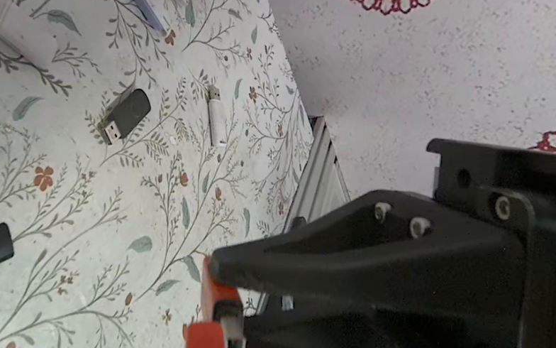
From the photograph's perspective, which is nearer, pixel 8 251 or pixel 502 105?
pixel 8 251

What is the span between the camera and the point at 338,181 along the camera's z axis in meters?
0.82

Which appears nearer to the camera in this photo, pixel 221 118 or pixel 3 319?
pixel 3 319

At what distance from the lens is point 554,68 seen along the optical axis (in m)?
0.68

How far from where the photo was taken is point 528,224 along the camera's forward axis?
0.14 metres

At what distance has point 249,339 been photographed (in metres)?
0.15

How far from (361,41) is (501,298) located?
0.61 m

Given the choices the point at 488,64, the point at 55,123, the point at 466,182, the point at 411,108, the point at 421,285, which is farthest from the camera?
the point at 411,108

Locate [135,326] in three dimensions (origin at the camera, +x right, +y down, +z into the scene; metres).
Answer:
(-0.098, 0.094, 0.323)

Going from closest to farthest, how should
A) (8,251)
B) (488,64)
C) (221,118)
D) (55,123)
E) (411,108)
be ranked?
(8,251)
(55,123)
(221,118)
(488,64)
(411,108)

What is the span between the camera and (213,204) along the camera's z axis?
1.434ft

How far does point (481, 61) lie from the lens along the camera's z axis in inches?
27.30

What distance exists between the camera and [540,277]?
0.14 meters

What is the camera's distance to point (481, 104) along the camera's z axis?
73.2cm

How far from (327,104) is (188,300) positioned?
474mm

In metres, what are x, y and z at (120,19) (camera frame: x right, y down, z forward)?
(-0.121, -0.110, 0.340)

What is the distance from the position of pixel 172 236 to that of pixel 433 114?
1.684ft

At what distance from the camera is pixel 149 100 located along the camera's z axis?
353 mm

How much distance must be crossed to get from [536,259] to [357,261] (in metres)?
0.04

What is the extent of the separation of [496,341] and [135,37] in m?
0.30

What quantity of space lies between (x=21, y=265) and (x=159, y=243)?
0.12 m

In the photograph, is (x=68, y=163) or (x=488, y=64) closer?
(x=68, y=163)

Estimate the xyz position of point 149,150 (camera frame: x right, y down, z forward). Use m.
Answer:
(-0.101, -0.017, 0.357)
